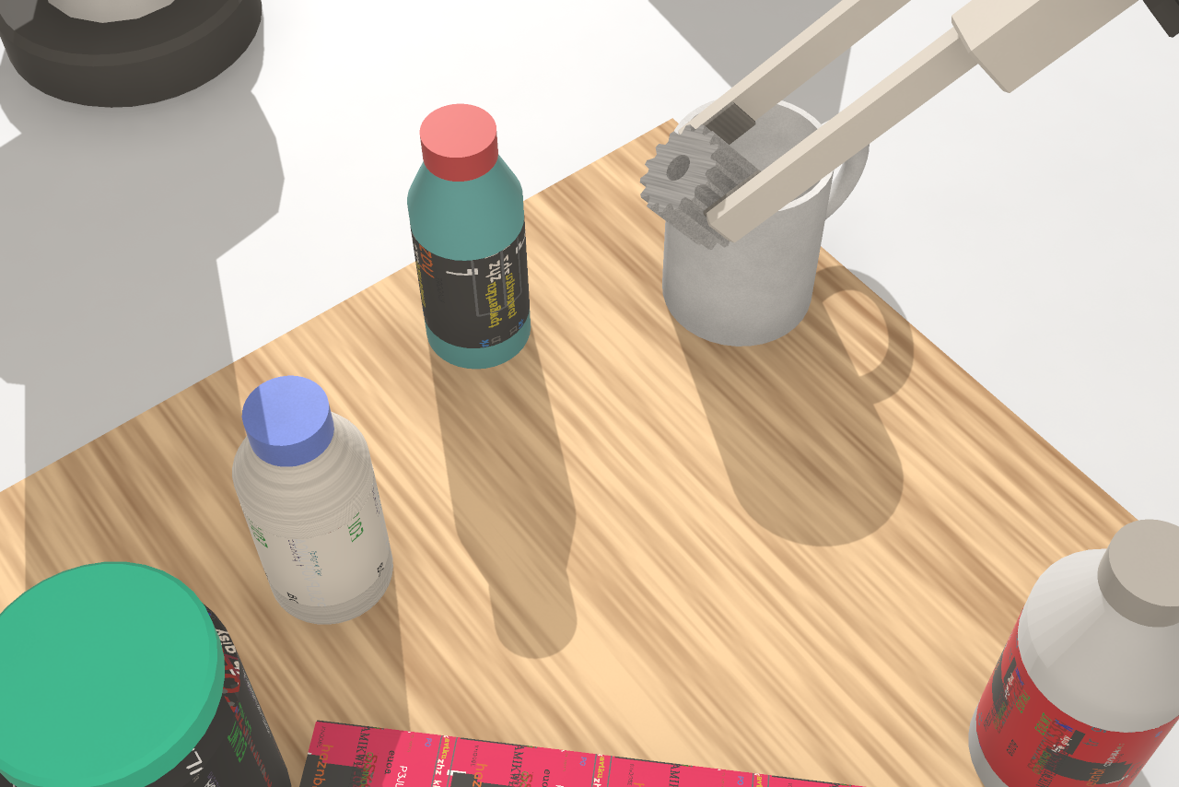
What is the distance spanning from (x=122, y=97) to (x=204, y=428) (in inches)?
8.30

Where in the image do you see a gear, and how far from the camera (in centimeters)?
(693, 181), 41.9 centimeters

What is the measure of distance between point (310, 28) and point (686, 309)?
285 mm

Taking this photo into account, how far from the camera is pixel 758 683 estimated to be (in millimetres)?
580

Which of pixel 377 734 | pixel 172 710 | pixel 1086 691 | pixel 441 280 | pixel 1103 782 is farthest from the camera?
pixel 441 280

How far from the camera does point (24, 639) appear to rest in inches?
17.87

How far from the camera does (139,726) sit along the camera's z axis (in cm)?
43.7

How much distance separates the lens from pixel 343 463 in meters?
0.536

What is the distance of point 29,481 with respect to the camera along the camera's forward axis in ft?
2.090

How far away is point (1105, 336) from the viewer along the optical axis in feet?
2.233

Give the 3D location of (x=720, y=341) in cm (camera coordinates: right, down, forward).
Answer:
(5.9, -2.3, 67.7)

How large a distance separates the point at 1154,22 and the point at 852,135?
1.596 ft

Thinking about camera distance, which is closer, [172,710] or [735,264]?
[172,710]

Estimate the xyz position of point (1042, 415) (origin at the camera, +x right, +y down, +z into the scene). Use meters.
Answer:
(0.197, 0.009, 0.655)

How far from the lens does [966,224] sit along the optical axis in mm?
722

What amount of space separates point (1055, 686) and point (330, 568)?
26.0 cm

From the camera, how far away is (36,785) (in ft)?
1.406

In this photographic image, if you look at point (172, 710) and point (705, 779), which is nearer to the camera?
point (172, 710)
